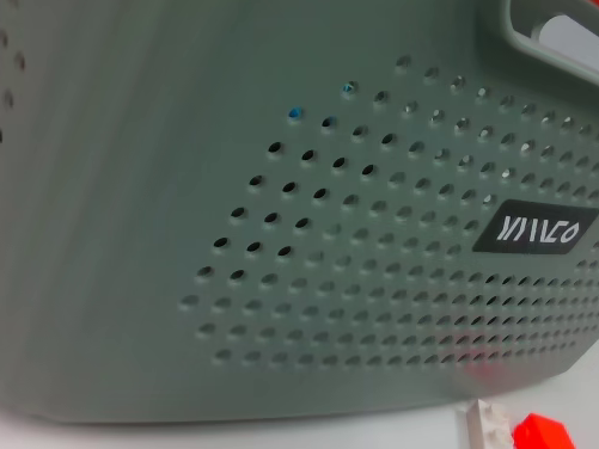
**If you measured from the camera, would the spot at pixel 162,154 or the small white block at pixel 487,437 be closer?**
The nearer one is the spot at pixel 162,154.

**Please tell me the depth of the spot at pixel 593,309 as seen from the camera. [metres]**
Roughly 0.332 metres from the viewpoint.

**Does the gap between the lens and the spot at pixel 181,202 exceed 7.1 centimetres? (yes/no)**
Yes.

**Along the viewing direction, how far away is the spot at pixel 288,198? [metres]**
Roughly 0.186 metres.

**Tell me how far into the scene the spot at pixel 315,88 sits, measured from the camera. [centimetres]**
Depth: 16.6 centimetres.

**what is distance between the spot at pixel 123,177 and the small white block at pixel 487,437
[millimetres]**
roughly 210 millimetres

